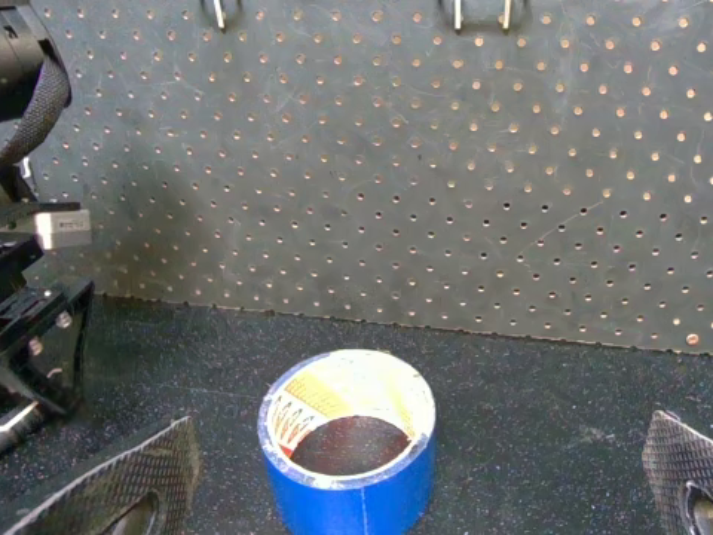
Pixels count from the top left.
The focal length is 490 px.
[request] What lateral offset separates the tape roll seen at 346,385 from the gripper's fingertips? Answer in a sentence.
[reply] The side offset from the fingertips to the tape roll seen at 346,385 works out to 46 millimeters to the left.
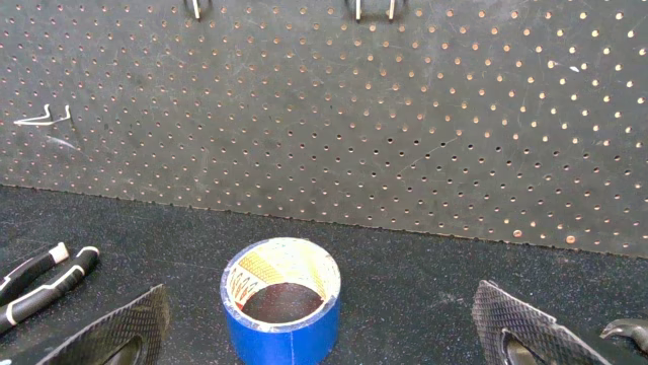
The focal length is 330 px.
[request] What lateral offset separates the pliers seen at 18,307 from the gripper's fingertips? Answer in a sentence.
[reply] The side offset from the fingertips to the pliers seen at 18,307 works out to 244 millimeters to the left.
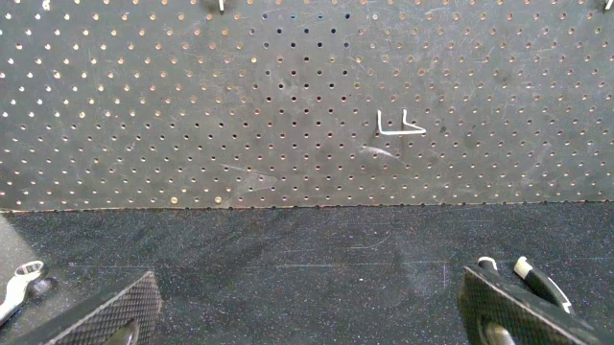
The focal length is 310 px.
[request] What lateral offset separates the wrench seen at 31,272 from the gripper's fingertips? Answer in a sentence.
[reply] The side offset from the fingertips to the wrench seen at 31,272 works out to 251 millimeters to the left.
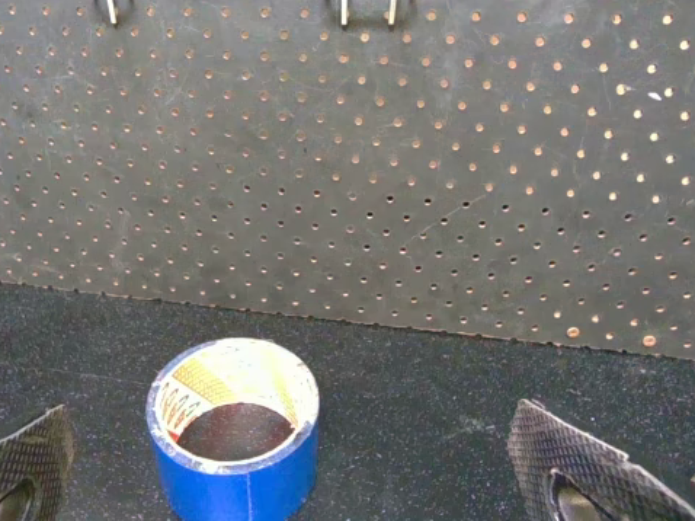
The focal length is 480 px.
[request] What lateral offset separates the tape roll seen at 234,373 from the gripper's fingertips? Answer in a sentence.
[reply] The side offset from the fingertips to the tape roll seen at 234,373 works out to 37 millimeters to the left.
